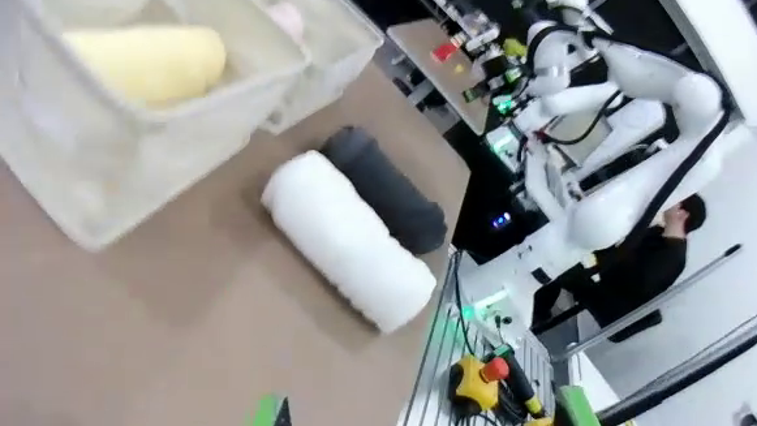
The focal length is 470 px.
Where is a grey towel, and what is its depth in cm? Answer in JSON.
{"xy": [414, 219], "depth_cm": 62.1}
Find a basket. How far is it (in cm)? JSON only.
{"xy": [114, 159], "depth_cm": 26.2}
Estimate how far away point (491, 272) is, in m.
1.040
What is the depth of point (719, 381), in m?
2.169
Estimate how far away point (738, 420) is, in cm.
115.5
